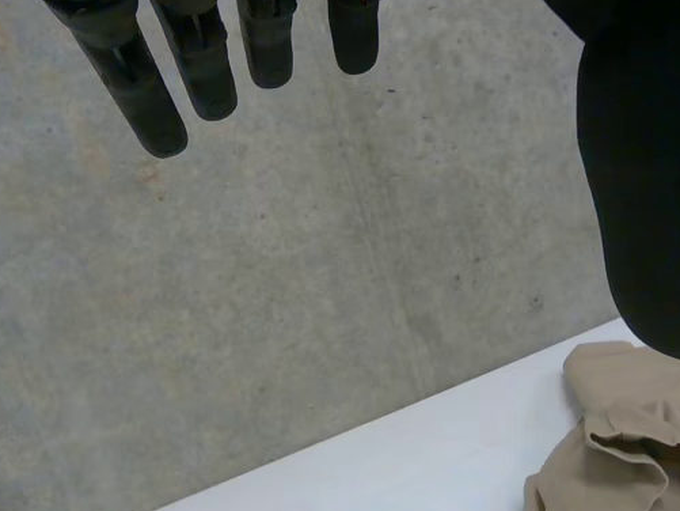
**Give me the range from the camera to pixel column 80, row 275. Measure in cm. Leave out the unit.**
65.4

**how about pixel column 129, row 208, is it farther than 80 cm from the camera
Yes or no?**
no

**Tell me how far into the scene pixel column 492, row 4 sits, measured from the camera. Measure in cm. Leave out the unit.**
73.5

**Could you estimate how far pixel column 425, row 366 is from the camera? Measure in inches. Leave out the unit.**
30.0

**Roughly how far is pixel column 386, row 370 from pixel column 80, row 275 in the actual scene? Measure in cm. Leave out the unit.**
41.1

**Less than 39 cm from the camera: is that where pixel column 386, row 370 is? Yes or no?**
no

